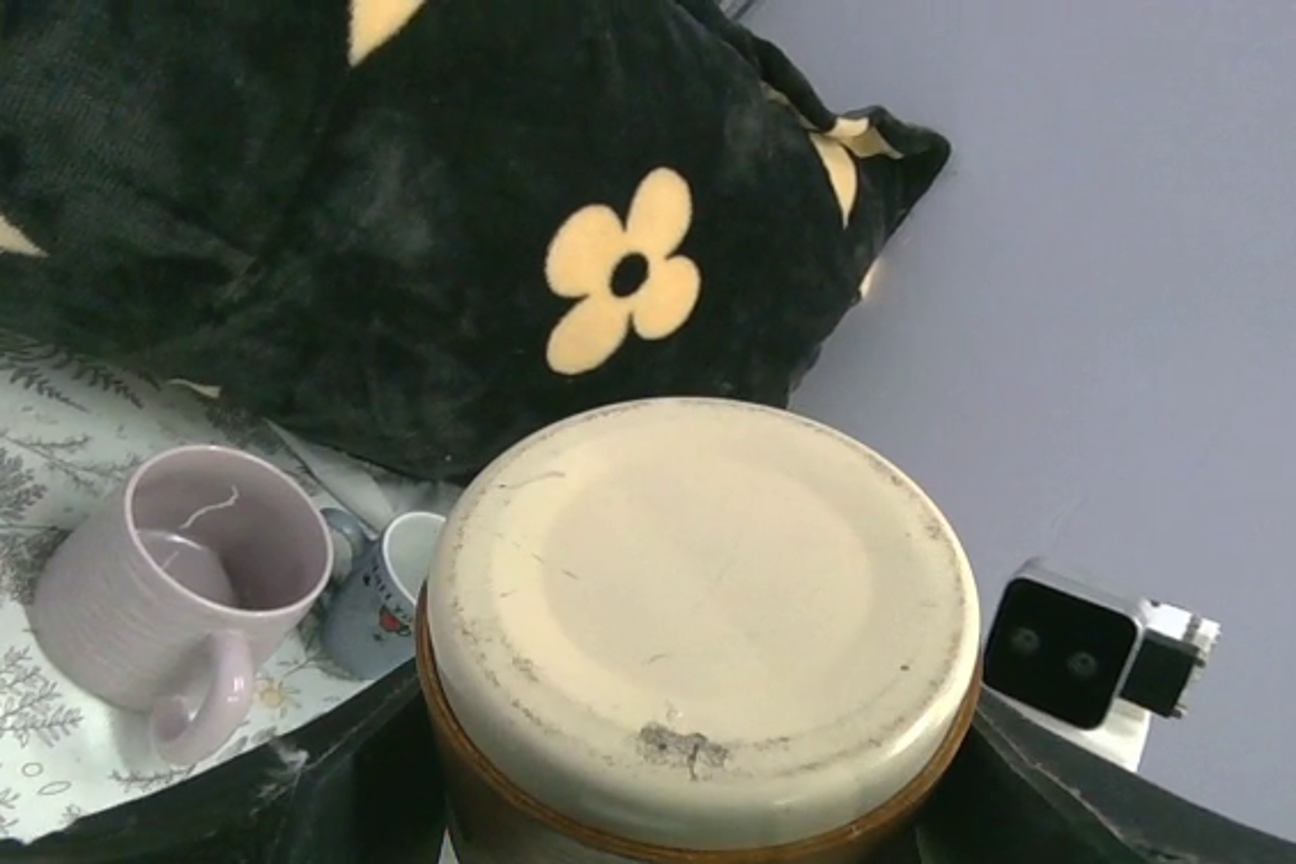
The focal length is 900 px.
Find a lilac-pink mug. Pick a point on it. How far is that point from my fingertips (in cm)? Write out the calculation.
Where the fingertips would meet: pixel (676, 676), depth ≈ 14.9 cm
Lilac-pink mug: pixel (196, 568), depth ≈ 45.6 cm
Forward = object depth - fingertip depth = 45.6 - 14.9 = 30.7 cm
Right of the fingertips ≈ -25.5 cm
Down from the fingertips ≈ -1.6 cm
Distance = √(forward² + right² + down²) = √(30.7² + (-25.5)² + (-1.6)²) = 39.9 cm
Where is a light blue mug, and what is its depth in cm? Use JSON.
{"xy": [375, 591], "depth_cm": 44.9}
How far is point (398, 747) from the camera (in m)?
0.115
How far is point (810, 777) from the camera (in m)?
0.087
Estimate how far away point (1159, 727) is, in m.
0.633
